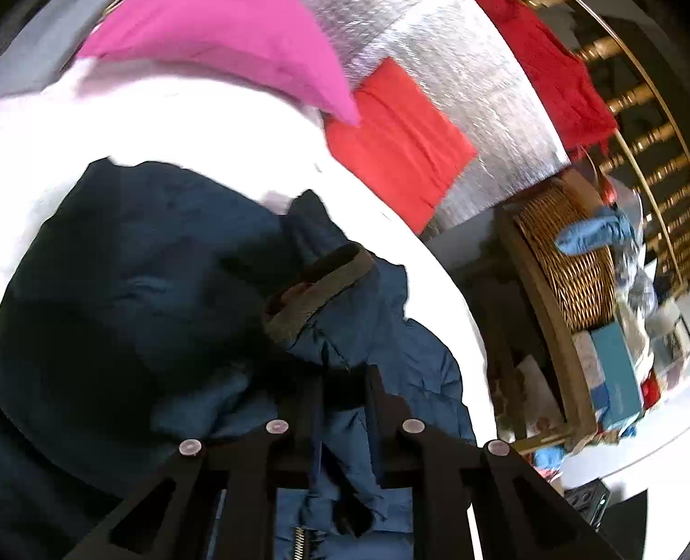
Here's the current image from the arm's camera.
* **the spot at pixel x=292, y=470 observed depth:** 6.1 centimetres.
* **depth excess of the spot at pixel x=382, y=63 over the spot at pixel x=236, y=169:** 27.2 centimetres.
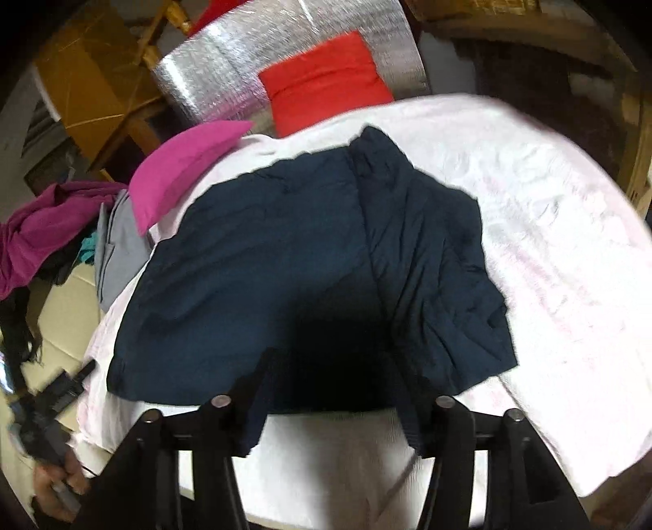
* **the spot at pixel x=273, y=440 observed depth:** 18.3 centimetres.
